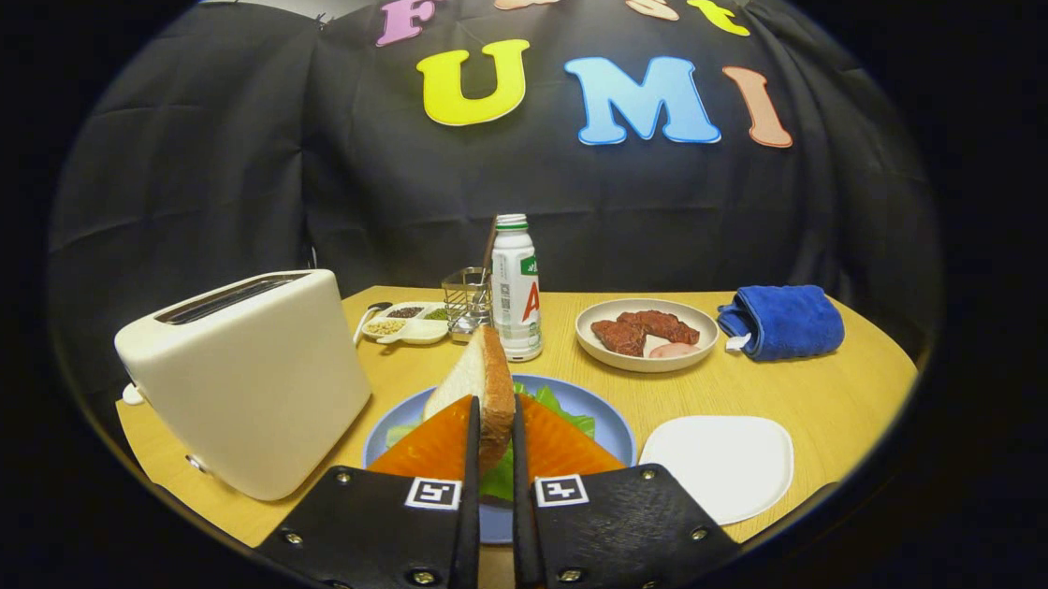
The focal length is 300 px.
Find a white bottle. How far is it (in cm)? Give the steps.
Location: (514, 258)
Opposite edges: (492, 289), (538, 286)
Size in the image = √((538 - 492)² + (289 - 286)²) = 46 px
True size ≈ 5.5 cm
Depth = focal length × true size / size in the image = 300 × 5.5 / 46 = 35.9 cm
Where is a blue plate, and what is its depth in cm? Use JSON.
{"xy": [580, 400], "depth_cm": 24.4}
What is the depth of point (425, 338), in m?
0.432
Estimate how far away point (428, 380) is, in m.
0.335
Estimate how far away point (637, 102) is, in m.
0.526
